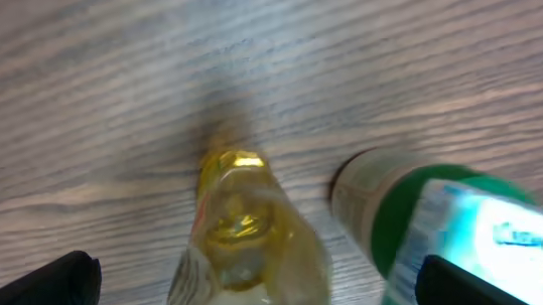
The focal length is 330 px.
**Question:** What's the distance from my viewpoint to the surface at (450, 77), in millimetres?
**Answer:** 213 millimetres.

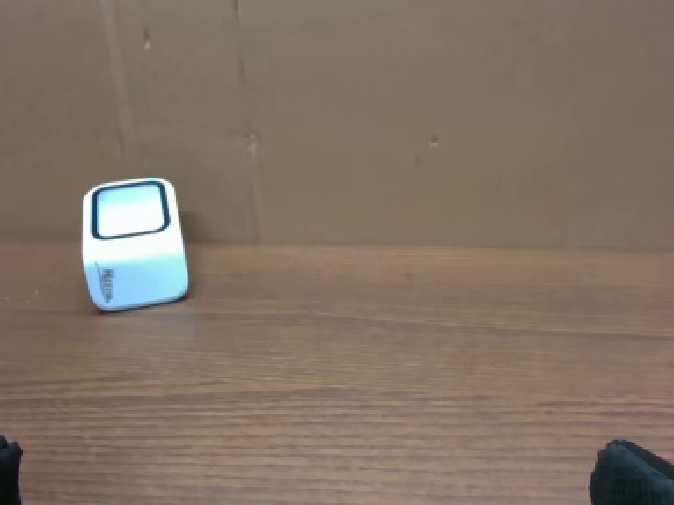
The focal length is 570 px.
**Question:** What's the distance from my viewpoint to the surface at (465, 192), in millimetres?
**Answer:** 606 millimetres.

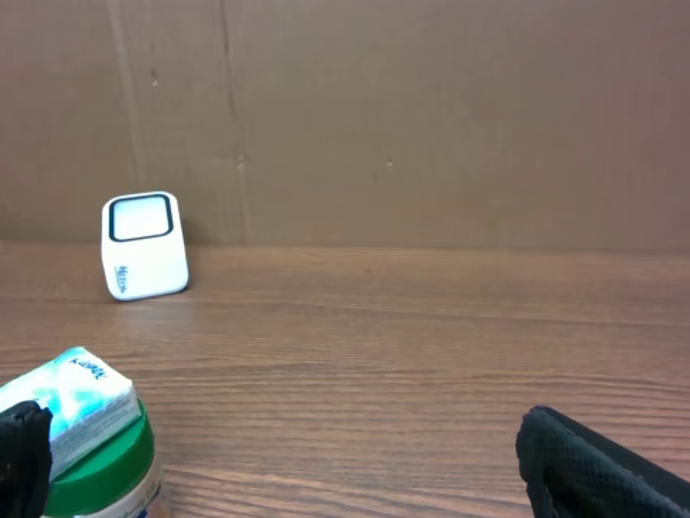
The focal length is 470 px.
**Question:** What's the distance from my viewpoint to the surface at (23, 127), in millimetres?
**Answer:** 605 millimetres.

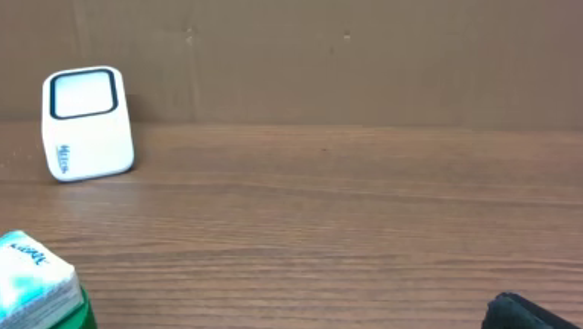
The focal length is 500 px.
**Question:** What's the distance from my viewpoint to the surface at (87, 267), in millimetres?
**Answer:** 393 millimetres.

